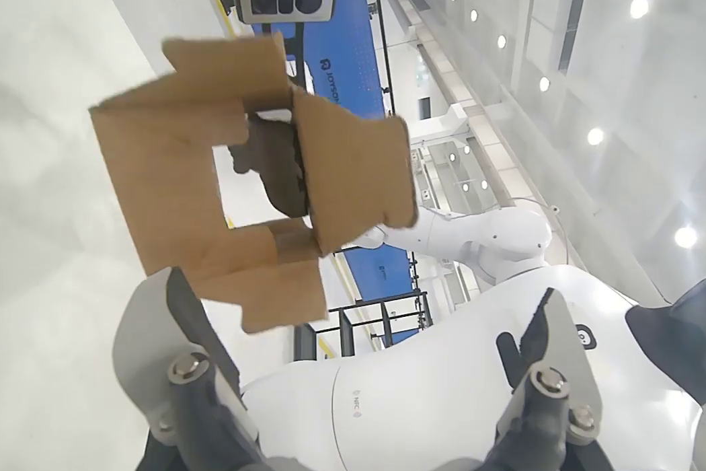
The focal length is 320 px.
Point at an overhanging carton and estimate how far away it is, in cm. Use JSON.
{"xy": [157, 134], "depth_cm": 12.6}
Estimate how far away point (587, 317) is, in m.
0.36
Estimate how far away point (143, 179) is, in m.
0.13
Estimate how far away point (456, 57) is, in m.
6.28
